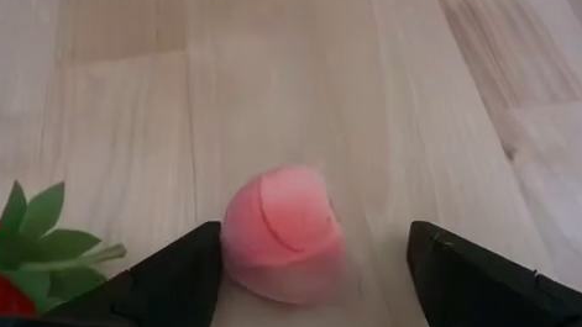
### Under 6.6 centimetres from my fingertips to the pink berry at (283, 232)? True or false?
True.

